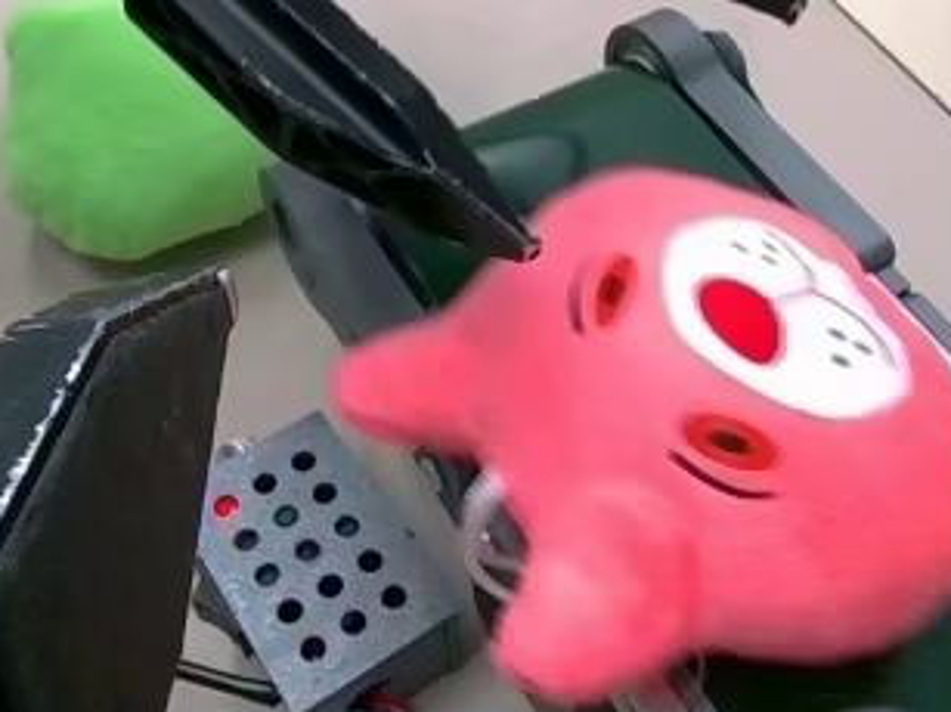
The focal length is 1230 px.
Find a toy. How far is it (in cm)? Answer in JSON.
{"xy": [714, 419], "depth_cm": 19.7}
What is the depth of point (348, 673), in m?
0.255
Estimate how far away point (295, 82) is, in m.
0.178
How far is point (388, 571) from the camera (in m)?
0.269
